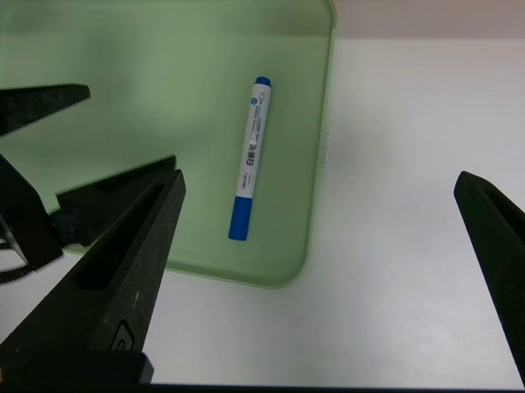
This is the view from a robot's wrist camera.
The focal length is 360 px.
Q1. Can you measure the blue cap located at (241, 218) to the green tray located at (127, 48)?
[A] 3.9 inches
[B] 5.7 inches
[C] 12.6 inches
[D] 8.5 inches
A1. D

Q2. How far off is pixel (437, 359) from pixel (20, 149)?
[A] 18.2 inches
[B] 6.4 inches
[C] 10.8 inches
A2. A

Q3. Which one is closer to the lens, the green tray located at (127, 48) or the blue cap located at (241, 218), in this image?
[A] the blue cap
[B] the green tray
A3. A

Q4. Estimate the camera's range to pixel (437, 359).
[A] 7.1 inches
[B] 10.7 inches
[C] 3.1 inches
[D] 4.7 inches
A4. B

